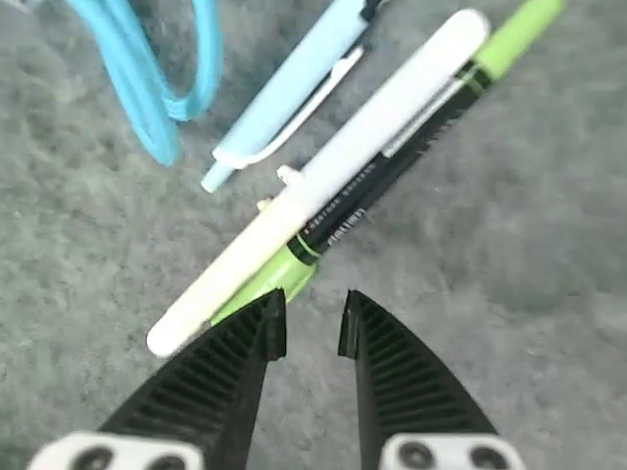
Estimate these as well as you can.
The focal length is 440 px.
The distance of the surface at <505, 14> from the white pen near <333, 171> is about 6.4 centimeters.
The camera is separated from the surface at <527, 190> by 14.0 centimeters.
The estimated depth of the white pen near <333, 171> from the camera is 12.8 centimeters.
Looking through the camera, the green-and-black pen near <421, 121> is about 12.4 centimeters away.
